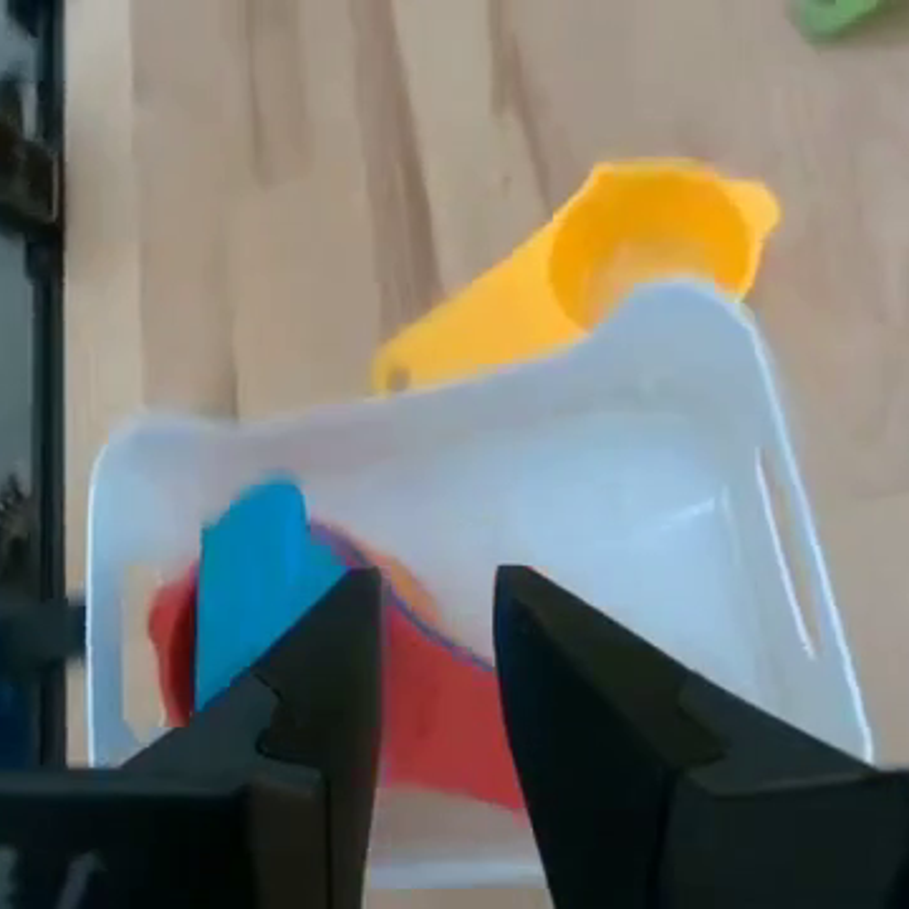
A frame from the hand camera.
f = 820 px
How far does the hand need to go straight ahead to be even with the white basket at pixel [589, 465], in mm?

160 mm

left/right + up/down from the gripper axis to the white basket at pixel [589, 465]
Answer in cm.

6.8 cm to the right, 4.2 cm down

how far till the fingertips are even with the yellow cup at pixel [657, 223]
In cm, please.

18.5 cm

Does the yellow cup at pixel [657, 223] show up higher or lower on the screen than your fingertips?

higher

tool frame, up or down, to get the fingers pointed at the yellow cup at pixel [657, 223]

up

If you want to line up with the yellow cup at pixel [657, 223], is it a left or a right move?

right

